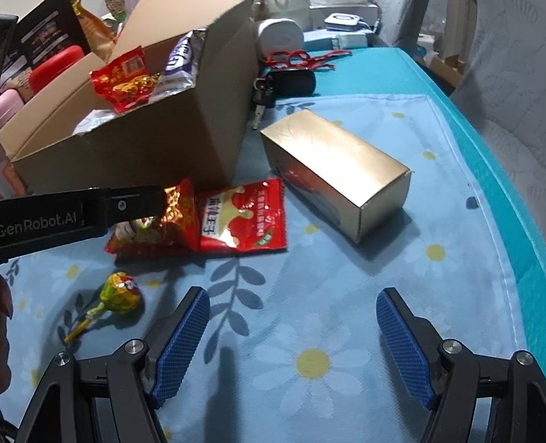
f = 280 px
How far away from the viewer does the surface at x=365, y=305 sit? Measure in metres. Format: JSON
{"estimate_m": 0.134}
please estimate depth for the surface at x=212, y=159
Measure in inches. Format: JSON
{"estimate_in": 7.2}
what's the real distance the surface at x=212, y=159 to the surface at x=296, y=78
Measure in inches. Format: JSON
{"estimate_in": 6.2}
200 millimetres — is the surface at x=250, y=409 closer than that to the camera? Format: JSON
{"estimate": true}
